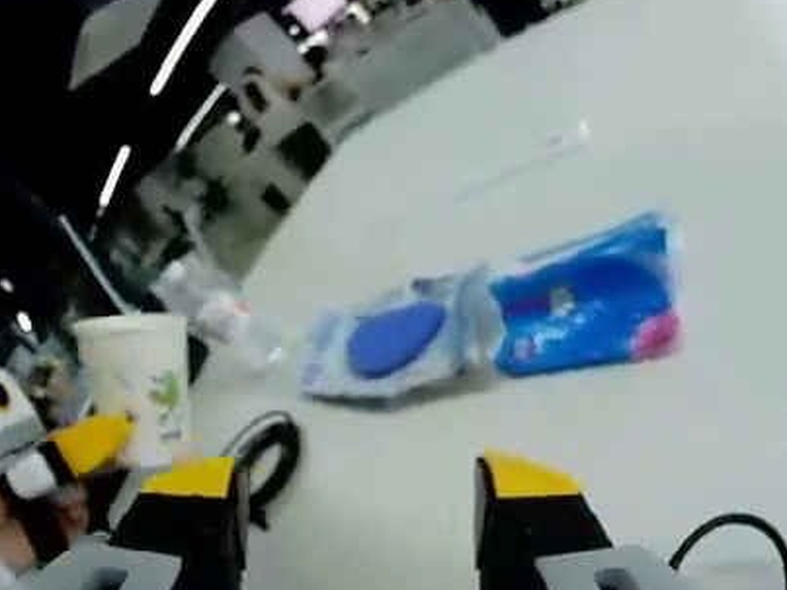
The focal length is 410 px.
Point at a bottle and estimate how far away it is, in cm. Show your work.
Location: (192, 286)
Edge pixels: (201, 337), (240, 295)
Size in the image = sqrt((240 - 201)^2 + (337 - 295)^2) = 57 px
Actual size ≈ 7.2 cm
Depth = focal length * actual size / size in the image = 410 * 7.2 / 57 = 51.8 cm
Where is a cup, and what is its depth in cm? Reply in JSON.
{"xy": [135, 354], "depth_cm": 18.7}
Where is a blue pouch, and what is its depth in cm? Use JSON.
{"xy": [586, 303], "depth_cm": 23.5}
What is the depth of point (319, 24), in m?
3.255
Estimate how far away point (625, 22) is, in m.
0.452
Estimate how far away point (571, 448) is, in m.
0.189
